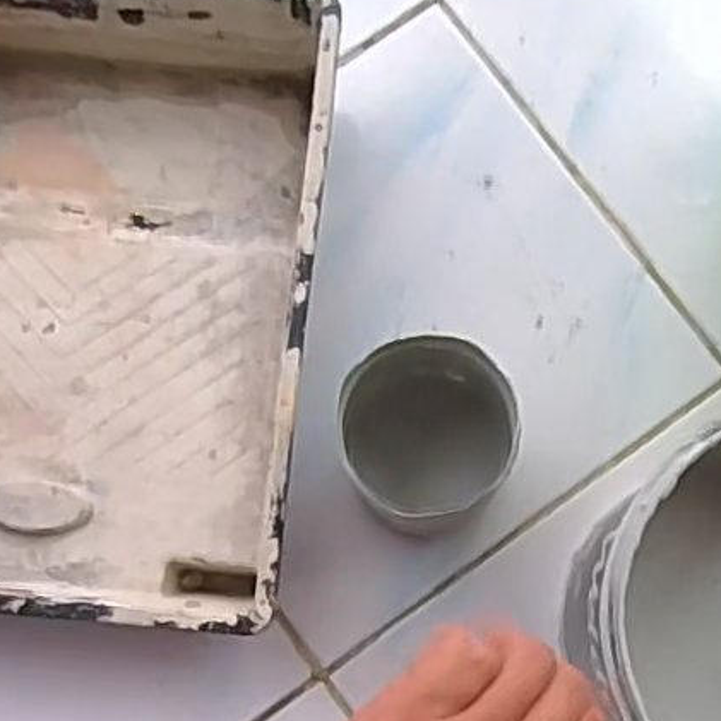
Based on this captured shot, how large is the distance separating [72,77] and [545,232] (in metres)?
0.315

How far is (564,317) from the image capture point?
60.1 centimetres

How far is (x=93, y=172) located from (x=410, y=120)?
199 millimetres

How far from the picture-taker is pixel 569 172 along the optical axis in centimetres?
62.9

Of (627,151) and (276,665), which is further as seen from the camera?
(627,151)

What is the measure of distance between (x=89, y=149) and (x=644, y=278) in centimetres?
35.1

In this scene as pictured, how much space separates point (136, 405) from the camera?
57.3cm

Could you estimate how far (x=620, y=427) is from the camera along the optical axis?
582 millimetres

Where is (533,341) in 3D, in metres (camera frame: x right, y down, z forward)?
(0.104, -0.010, 0.600)

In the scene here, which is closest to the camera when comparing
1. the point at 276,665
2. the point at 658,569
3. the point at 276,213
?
the point at 658,569

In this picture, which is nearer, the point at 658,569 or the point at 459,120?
the point at 658,569

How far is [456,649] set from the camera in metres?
0.309

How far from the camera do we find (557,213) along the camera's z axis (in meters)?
0.620

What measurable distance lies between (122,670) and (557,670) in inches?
12.67

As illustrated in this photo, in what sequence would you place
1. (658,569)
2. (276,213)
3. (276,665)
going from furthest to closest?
(276,213) → (276,665) → (658,569)

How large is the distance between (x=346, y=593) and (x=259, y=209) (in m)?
0.238

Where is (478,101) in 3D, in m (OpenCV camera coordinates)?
(0.075, -0.158, 0.646)

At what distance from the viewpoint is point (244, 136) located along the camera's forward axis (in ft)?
2.128

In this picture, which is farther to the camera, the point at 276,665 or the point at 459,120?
the point at 459,120

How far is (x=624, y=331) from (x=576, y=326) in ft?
0.094

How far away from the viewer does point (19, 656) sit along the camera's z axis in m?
0.556

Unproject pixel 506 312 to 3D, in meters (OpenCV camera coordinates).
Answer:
(0.088, -0.027, 0.605)

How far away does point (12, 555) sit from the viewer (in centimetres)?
55.0
